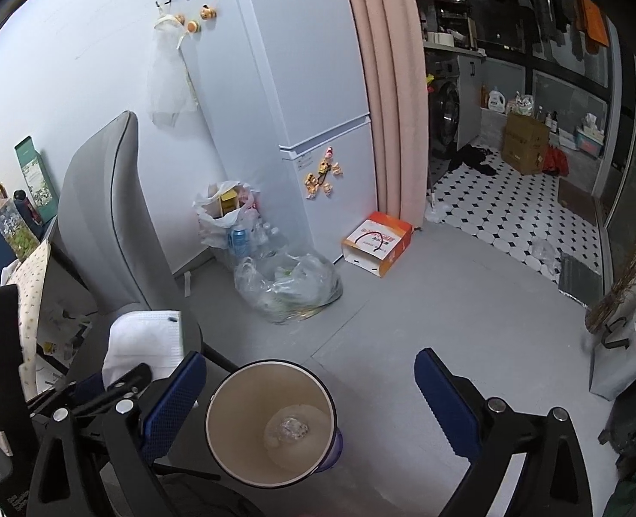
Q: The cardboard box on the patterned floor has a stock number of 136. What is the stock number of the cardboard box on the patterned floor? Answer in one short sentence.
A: Its stock number is 136.
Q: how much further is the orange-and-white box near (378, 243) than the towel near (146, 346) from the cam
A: Approximately 0.904m.
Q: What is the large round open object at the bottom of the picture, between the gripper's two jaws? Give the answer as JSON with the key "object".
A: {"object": "bin"}
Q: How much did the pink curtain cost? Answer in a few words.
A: Can't tell from the photo.
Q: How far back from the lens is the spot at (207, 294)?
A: Approximately 1.184m.
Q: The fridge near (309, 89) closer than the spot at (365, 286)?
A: Yep.
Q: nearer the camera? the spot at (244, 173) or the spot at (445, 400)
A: The spot at (445, 400).
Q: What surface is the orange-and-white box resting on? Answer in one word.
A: Floor
